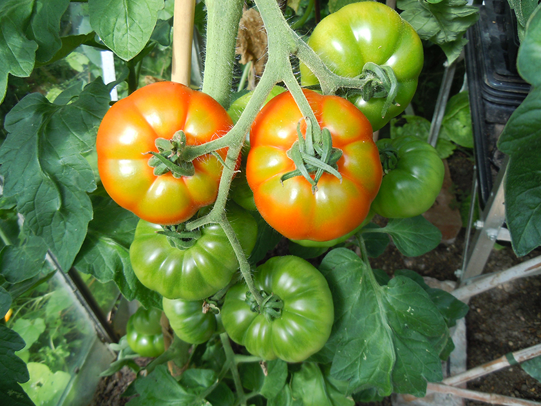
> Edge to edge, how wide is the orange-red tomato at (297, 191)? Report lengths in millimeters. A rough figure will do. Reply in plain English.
The orange-red tomato at (297, 191) is approximately 74 mm in width.
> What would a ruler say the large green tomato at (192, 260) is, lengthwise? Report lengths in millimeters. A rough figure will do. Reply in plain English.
The real-world length of the large green tomato at (192, 260) comes to approximately 77 mm.
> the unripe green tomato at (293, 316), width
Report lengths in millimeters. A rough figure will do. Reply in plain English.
The real width of the unripe green tomato at (293, 316) is roughly 74 mm.
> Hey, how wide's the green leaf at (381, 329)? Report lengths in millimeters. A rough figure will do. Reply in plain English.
A gripper closing on the green leaf at (381, 329) needs an opening of about 89 mm.
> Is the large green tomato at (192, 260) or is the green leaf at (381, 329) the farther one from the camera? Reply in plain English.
Ranking the large green tomato at (192, 260) and the green leaf at (381, 329) by depth, the farther comes out as the green leaf.
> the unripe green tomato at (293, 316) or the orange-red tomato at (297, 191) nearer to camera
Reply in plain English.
Depth-wise, of the unripe green tomato at (293, 316) and the orange-red tomato at (297, 191), the nearer is the orange-red tomato.
